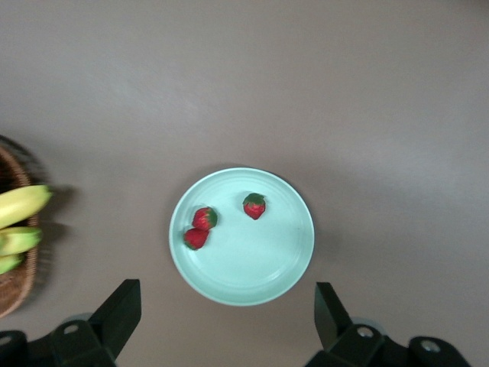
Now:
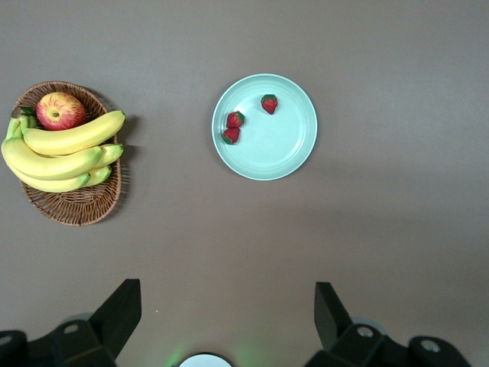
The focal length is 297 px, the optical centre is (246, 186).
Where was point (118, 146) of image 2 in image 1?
[33, 234]
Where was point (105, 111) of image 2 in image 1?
[22, 179]
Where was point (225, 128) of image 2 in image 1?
[189, 225]
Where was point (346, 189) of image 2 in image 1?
hidden
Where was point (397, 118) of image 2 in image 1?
[419, 247]
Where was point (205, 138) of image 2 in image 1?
[160, 233]
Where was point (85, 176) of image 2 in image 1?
out of view
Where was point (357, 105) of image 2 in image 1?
[371, 223]
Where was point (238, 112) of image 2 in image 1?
[210, 209]
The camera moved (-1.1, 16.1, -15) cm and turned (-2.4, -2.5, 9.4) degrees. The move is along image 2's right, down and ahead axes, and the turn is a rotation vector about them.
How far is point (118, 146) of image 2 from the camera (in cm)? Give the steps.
Match in image 1: (33, 234)
Lens distortion: small
Without the rotation = (33, 234) rotated by (2.4, 2.5, -9.4) degrees = (63, 252)
Shift in y = 252 - 146 = 106 px
Pixels from centre = 252 - 186 = 66 px
Depth = (focal length · move down - pixels from centre · move ahead) / shift = (297 · 16.1 - 66 · (-15)) / 106 = (4781.7 - (-990)) / 106 = 5771.7 / 106 = 54.4 cm
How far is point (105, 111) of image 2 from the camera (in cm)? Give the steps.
Match in image 1: (22, 179)
Lens distortion: small
Without the rotation = (22, 179) rotated by (2.4, 2.5, -9.4) degrees = (43, 202)
Shift in y = 202 - 111 = 91 px
Pixels from centre = 202 - 186 = 16 px
Depth = (focal length · move down - pixels from centre · move ahead) / shift = (297 · 16.1 - 16 · (-15)) / 91 = (4781.7 - (-240)) / 91 = 5021.7 / 91 = 55.2 cm
